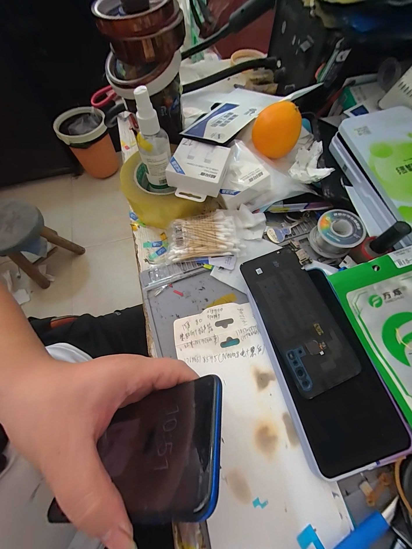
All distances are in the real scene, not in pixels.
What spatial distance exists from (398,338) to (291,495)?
7.17 inches

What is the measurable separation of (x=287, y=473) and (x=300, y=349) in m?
0.109

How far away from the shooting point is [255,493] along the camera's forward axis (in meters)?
0.184

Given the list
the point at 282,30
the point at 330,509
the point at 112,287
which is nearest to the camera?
the point at 330,509

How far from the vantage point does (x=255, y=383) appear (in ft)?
0.716

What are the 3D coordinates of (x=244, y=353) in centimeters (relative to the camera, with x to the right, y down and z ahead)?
(4.2, 8.6, 22.9)

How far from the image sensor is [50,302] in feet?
3.316

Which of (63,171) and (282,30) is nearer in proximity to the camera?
(282,30)

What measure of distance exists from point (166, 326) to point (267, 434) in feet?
0.486

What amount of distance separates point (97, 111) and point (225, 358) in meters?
1.461

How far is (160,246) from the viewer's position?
0.299 m

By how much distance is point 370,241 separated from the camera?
251 mm

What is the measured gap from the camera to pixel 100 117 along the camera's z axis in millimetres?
1154

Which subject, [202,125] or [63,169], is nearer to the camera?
[202,125]

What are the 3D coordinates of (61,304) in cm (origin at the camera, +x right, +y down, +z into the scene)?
(-70.0, 14.3, 101.6)

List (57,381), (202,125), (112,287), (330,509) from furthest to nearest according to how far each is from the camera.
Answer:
1. (112,287)
2. (202,125)
3. (330,509)
4. (57,381)

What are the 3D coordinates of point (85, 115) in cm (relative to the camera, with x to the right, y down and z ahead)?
(-66.5, -88.0, 115.9)

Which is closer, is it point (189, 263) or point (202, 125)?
point (189, 263)

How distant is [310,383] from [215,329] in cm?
10.9

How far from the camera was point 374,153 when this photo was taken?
256 mm

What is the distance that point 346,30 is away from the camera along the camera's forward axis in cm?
26.0

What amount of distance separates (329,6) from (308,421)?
0.504 m

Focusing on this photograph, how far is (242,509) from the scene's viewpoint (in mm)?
179
